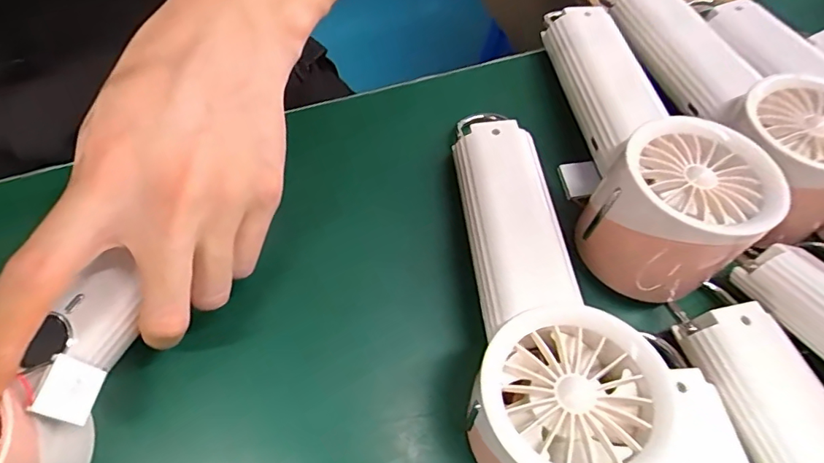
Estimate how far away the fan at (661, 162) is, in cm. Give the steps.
Endpoints: (545, 17), (779, 223)
Actual span ≈ 16.1 cm
Apparent span = √((779 − 545)² + (223 − 17)²) = 312 px
Focal length ≈ 490 px
Depth = focal length × actual span ÷ apparent span = 490 × 16.1 ÷ 312 = 25.3 cm
